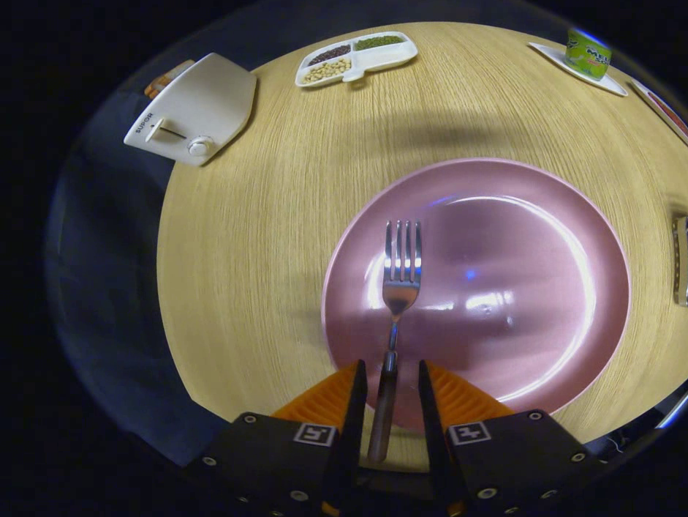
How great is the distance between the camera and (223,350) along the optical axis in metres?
0.257

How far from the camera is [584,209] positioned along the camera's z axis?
8.8 cm

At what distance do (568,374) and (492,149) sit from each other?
0.682 feet

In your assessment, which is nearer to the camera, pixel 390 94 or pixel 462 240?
pixel 462 240

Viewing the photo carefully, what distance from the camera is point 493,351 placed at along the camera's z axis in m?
0.131

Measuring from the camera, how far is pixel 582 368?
0.084m

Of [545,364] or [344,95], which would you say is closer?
[545,364]

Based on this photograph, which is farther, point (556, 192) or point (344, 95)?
point (344, 95)

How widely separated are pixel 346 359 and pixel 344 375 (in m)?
0.036

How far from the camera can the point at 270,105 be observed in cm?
25.5

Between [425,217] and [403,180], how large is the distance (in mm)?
34

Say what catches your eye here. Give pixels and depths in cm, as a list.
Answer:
- pale wooden table (248, 237): 23.9 cm
- round pink plate (546, 237): 11.8 cm
- shiny steel fork (398, 277): 15.8 cm

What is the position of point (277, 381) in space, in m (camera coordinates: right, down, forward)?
(-0.078, 0.145, 0.217)

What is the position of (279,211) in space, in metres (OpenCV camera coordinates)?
(-0.063, -0.051, 0.223)

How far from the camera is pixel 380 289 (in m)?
0.164

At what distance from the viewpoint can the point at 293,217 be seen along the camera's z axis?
214mm

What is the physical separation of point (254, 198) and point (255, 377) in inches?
8.91

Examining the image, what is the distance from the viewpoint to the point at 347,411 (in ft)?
0.270
